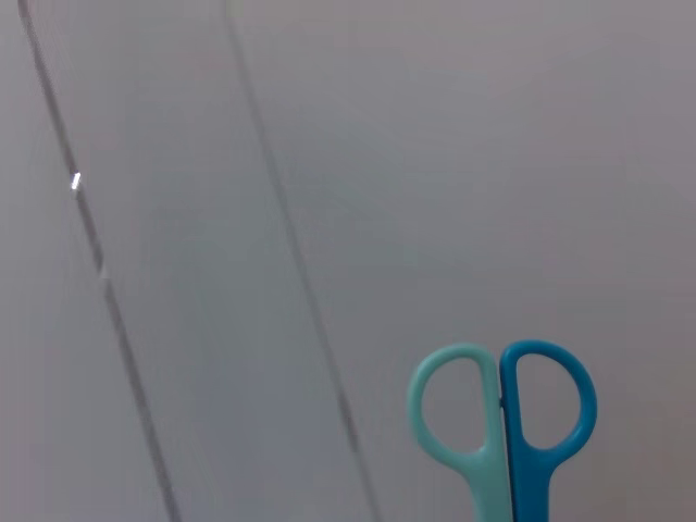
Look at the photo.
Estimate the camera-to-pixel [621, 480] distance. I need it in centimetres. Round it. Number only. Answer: 49
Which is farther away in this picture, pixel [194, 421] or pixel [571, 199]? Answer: pixel [194, 421]
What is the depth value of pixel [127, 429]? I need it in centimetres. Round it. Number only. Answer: 71
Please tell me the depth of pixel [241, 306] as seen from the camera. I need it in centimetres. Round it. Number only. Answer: 63
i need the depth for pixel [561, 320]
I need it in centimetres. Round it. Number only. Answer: 49
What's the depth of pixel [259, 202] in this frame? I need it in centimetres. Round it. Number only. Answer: 61
